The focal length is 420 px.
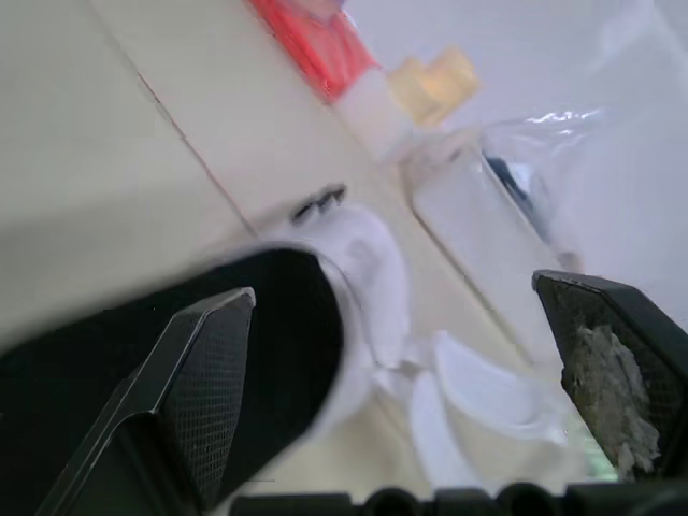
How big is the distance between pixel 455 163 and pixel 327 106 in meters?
0.160

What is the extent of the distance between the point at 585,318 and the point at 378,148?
1.388 feet

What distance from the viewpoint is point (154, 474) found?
0.203 feet

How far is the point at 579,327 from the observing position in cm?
8.2

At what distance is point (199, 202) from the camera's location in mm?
259

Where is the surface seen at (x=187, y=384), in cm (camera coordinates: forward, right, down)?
(6.7, -2.6, 2.0)

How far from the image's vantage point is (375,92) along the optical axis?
1.468ft

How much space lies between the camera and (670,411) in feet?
0.201

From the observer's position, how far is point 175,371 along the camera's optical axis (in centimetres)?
6.5

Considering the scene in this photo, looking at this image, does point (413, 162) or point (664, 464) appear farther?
point (413, 162)

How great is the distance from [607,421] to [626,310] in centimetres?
2.0

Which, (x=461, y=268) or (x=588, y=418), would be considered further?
(x=461, y=268)

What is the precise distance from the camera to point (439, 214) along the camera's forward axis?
44.1 cm

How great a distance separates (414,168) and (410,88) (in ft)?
0.282

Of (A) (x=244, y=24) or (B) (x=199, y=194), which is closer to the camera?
(B) (x=199, y=194)

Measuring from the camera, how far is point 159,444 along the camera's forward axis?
0.061 metres

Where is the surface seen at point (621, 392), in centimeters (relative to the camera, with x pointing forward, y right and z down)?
(7.0, 4.6, 2.2)
